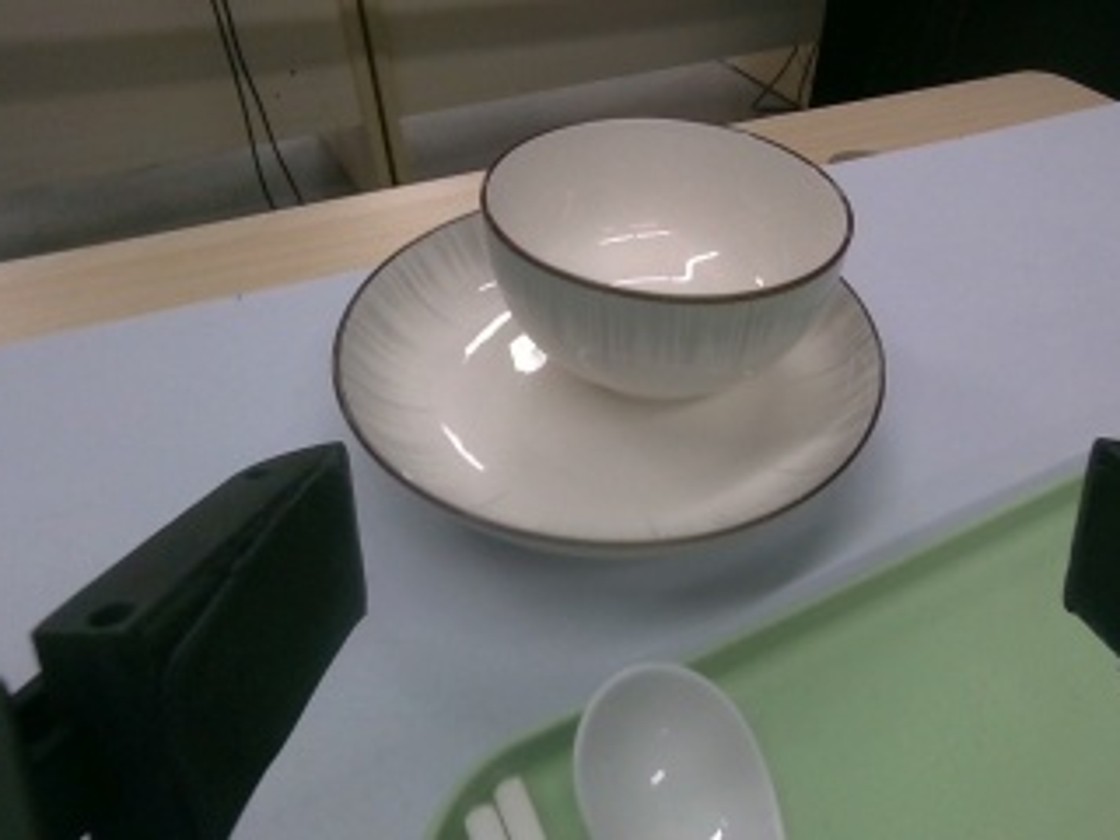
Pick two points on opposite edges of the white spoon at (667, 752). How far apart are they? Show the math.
Physical span ≈ 4.4 cm
Edge pixels: (575, 752), (761, 752)
Span in pixels = 761 - 575 = 186 px
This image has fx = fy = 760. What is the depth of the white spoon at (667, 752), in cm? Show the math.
Depth = focal length · physical span / span in pixels = 760 · 4.4 / 186 = 18.0 cm
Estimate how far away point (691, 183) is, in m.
0.28
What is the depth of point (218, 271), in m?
0.36
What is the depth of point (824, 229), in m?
0.24
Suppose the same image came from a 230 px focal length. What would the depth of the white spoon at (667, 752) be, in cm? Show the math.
Depth = focal length · physical span / span in pixels = 230 · 4.4 / 186 = 5.4 cm
